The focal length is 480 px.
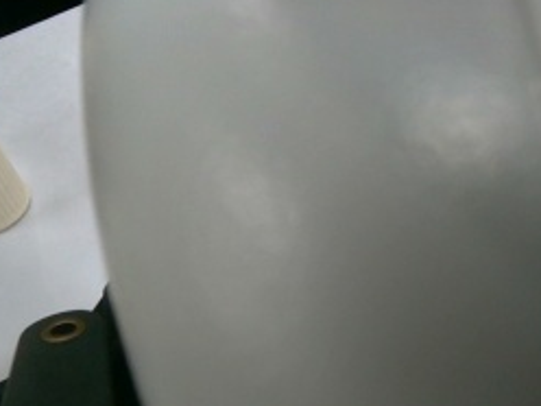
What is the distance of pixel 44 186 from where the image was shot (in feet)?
1.245

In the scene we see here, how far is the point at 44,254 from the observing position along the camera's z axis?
13.38 inches

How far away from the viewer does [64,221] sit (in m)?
0.358

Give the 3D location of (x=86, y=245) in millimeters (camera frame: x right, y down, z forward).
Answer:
(-132, 31, 344)

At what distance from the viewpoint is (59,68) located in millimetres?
476

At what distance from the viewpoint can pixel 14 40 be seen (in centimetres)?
50.7

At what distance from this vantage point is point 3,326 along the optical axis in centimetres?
30.7

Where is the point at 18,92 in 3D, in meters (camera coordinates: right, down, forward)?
(-0.235, -0.103, 0.453)

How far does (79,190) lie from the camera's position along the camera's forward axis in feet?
1.235

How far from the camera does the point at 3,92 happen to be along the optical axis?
17.83 inches

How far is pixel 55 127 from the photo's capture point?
0.422m

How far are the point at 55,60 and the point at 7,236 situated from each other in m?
0.216

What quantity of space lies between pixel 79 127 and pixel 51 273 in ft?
0.486

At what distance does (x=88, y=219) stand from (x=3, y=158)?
71mm

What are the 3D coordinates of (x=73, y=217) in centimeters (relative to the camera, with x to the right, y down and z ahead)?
(-14.7, 1.1, 36.0)
